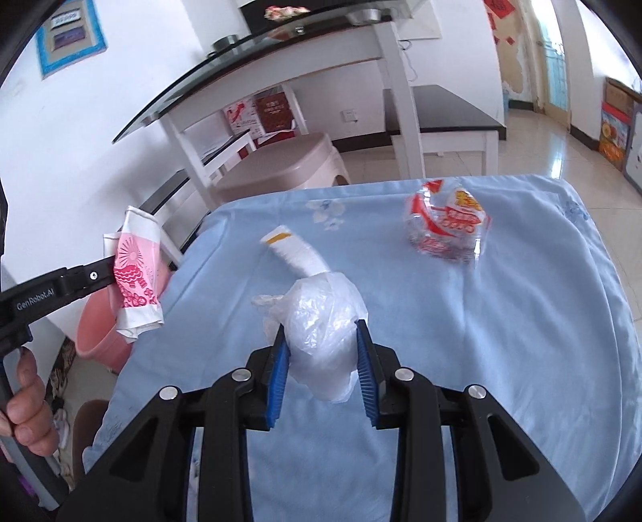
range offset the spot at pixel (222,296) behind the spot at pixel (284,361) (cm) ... 15.6
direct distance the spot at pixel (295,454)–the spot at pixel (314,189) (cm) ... 28.6
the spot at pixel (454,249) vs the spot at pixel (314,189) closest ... spot at pixel (454,249)
